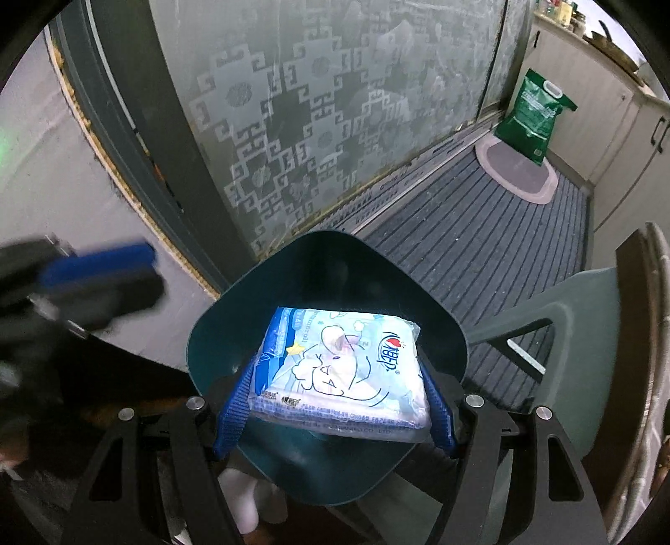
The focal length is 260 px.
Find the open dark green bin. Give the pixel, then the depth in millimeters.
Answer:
(327, 268), 325 millimeters

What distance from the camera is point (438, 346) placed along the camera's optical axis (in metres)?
0.258

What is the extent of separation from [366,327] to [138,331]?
0.939ft

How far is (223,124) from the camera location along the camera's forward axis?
0.692 feet

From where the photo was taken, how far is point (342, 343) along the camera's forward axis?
4.02 inches

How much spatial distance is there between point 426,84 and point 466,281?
1.496 ft

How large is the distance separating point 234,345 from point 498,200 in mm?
843

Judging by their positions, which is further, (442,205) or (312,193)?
(442,205)

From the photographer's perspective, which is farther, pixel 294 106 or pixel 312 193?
pixel 312 193

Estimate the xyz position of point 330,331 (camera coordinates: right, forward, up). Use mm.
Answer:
(-2, 106, -20)

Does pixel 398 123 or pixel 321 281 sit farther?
pixel 398 123

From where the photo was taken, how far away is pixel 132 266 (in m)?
0.088

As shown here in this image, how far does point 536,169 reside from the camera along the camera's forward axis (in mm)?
795

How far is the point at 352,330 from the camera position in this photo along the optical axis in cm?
10.5

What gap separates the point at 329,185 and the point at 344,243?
18.9cm

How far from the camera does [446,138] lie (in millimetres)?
627

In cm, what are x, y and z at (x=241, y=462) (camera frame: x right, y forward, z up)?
(-17.2, 37.0, -33.3)

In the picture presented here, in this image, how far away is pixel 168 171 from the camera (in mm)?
195

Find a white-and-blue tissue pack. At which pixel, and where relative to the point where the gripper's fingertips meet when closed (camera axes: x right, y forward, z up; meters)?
(341, 372), offset (0.002, -0.035, 0.002)
